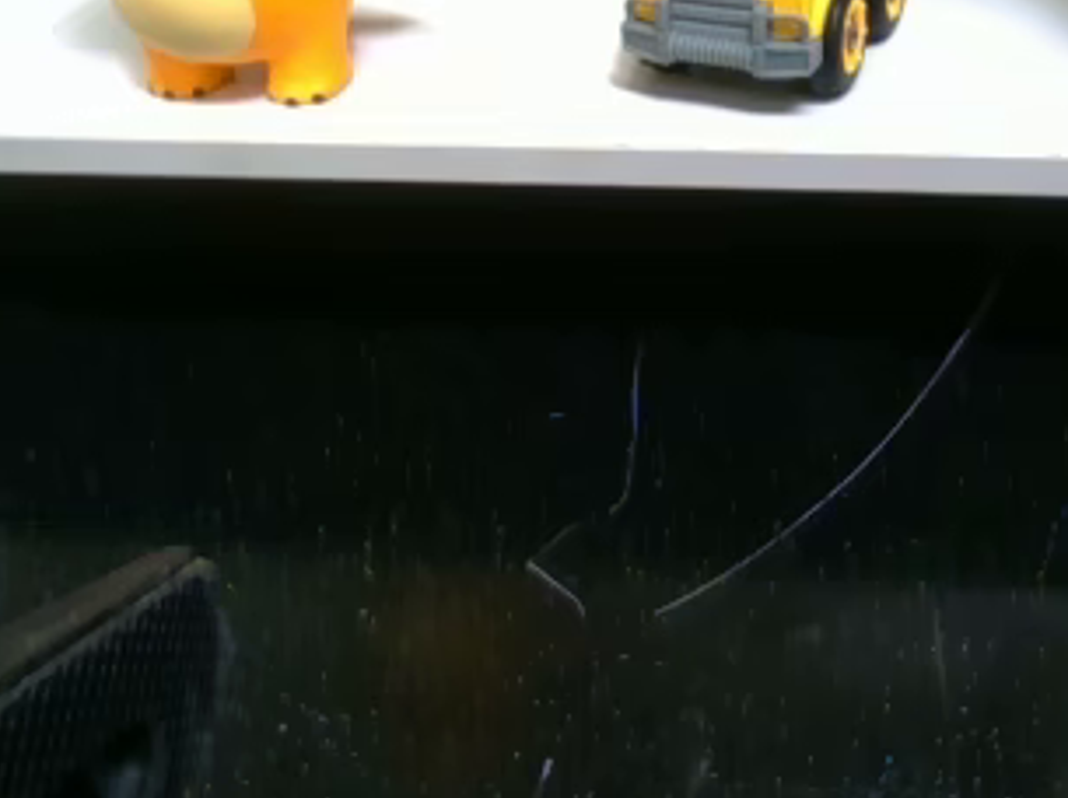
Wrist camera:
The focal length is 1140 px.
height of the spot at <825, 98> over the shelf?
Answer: It's 0.0in up.
